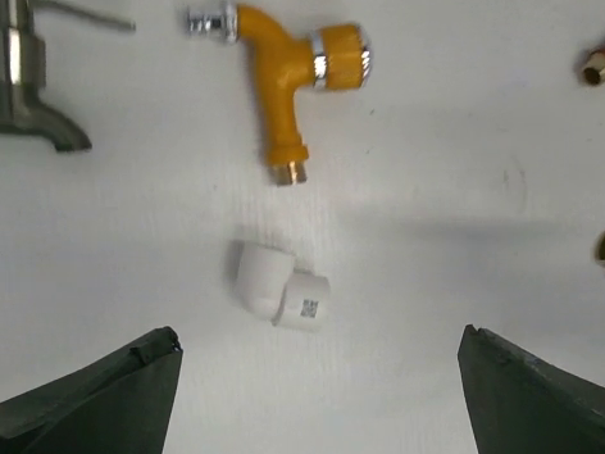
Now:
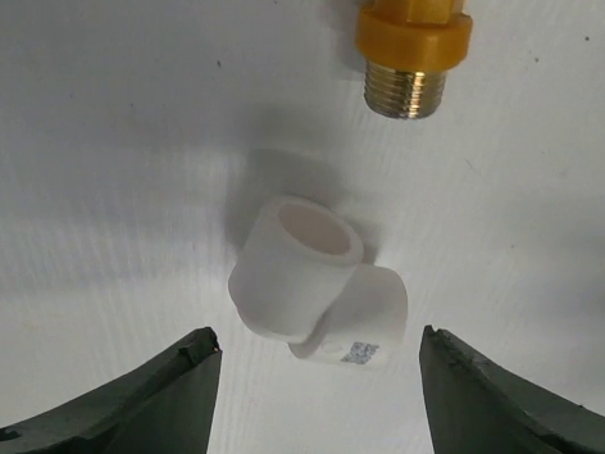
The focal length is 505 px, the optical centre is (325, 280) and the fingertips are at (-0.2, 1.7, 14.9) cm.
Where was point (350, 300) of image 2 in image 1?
[297, 278]
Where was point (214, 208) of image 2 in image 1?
[215, 272]
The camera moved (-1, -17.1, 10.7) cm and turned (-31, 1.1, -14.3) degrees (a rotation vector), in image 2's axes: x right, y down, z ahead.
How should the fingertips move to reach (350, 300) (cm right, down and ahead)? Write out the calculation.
Match in image 1: (297, 278)
Lens distortion: small
With the camera's turn undone = (297, 278) rotated by (31, -1.1, 14.3) degrees = (322, -33)
Disparity in y = -33 - 300 = -333 px
Pixels from centre = -33 - 280 = -313 px
Depth = (focal length * move down - pixels from centre * move ahead) / disparity = (505 * (-17.1) - (-313) * 10.7) / (-333) = (-8635.5 - (-3349.1)) / (-333) = -5286.4 / (-333) = 15.9 cm
Right of the camera = (x - centre x) * depth / focal length = (350 - 325) * 15.9 / 505 = 0.8 cm
Down from the camera = (y - centre y) * depth / focal length = (300 - 280) * 15.9 / 505 = 0.6 cm
Offset = (right, down, depth) - fingertips = (0.8, 0.6, 15.9) - (-0.2, 1.7, 14.9) = (1.0, -1.1, 1.0) cm
Between the fingers? maybe
